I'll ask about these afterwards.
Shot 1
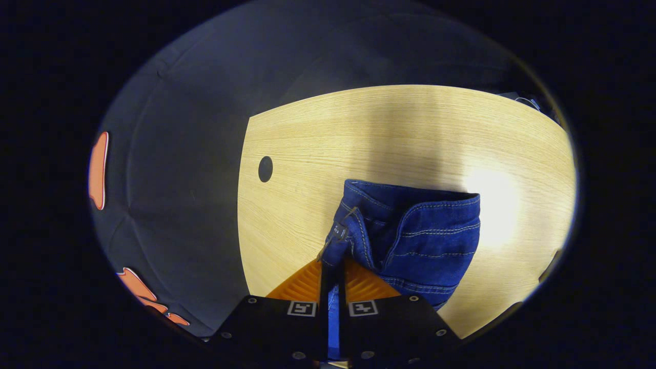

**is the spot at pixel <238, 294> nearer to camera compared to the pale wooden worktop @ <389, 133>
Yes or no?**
no

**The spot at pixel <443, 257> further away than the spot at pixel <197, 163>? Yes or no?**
no

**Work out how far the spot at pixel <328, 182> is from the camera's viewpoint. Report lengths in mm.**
about 207 mm

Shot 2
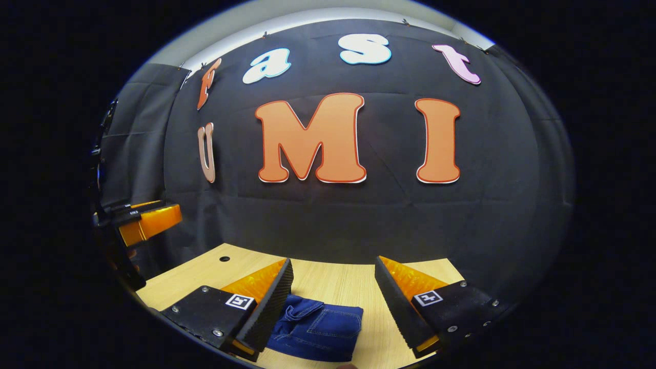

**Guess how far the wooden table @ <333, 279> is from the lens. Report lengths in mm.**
about 473 mm

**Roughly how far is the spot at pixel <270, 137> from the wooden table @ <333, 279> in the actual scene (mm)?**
about 563 mm

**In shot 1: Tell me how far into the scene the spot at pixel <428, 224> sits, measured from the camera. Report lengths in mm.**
about 117 mm

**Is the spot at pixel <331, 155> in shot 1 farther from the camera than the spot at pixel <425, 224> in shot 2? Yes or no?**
no

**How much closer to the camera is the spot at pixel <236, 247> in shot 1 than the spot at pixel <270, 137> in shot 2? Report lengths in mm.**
81 mm

